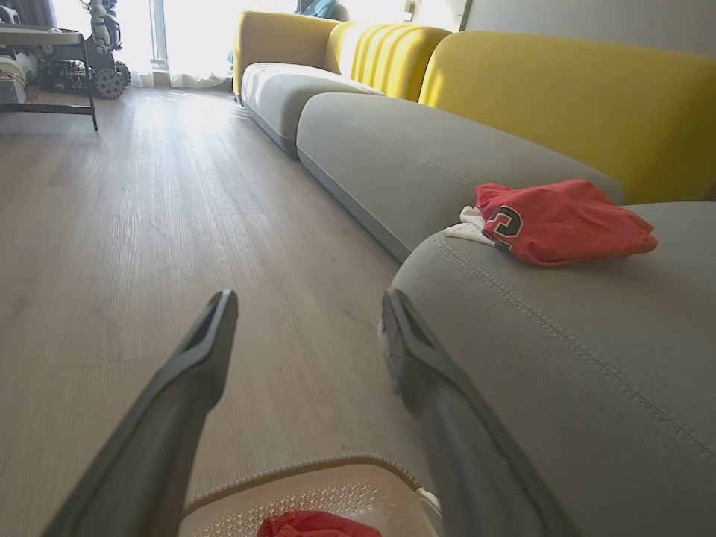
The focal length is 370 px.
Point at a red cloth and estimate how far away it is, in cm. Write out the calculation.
Location: (559, 222)
Edge pixels: (484, 226), (641, 218)
Size in pixels = √((641 − 484)² + (226 − 218)²) = 157 px
True size ≈ 19.0 cm
Depth = focal length × true size ÷ size in pixels = 370 × 19.0 ÷ 157 = 44.8 cm
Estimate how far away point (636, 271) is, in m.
0.47
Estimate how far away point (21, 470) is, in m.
0.51
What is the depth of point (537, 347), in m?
0.41
